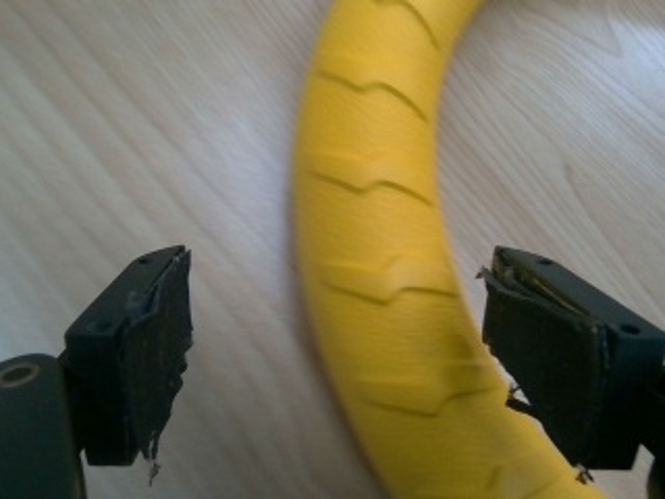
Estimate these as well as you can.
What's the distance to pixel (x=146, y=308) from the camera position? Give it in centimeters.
7 centimeters

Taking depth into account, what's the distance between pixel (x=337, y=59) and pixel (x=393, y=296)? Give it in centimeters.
6 centimeters

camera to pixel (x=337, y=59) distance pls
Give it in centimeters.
12 centimeters

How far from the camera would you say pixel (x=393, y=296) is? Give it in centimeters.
10 centimeters

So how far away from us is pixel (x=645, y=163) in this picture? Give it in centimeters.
17 centimeters

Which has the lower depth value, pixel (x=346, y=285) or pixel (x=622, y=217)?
pixel (x=346, y=285)

